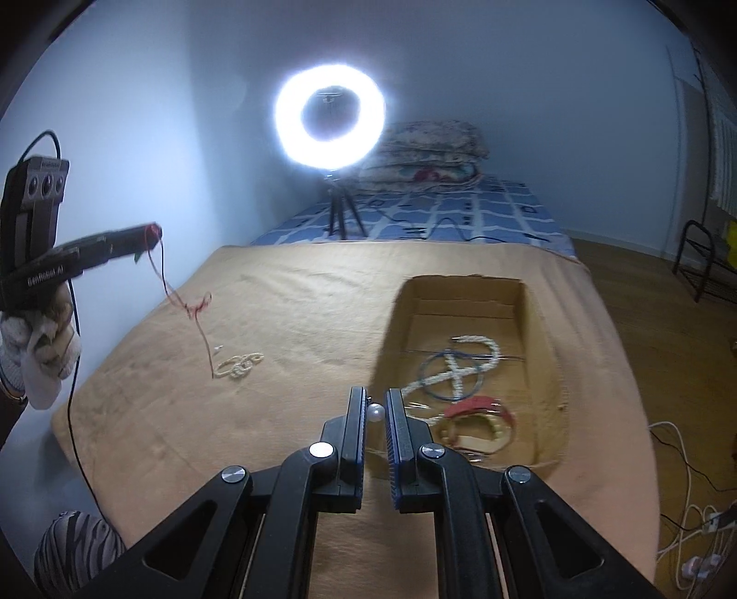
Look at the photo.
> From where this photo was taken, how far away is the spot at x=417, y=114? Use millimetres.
approx. 1269 mm
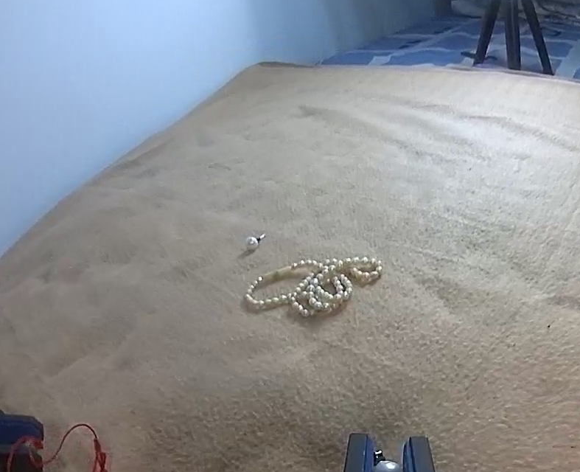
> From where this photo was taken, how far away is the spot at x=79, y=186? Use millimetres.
approx. 576 mm
